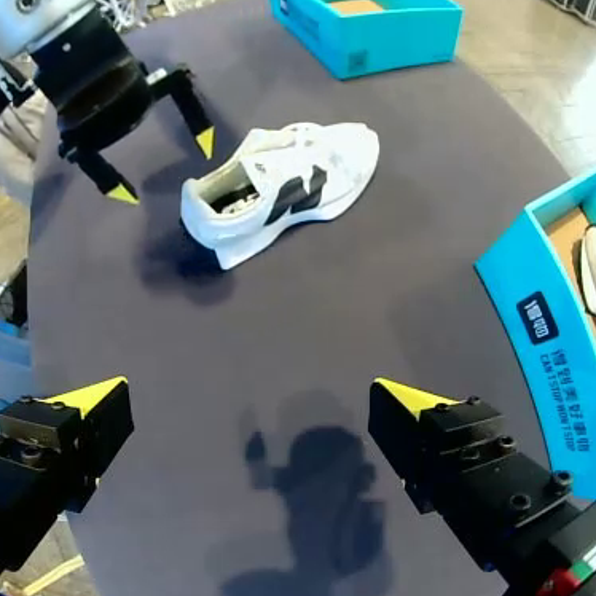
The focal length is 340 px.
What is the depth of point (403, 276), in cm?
38.9
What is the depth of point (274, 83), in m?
0.57
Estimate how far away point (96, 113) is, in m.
0.17
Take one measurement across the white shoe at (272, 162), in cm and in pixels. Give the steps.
Actual size ≈ 12.7 cm
Endpoints: (256, 129), (300, 221)
Size in the image = √((300 − 256)² + (221 − 129)²) = 102 px
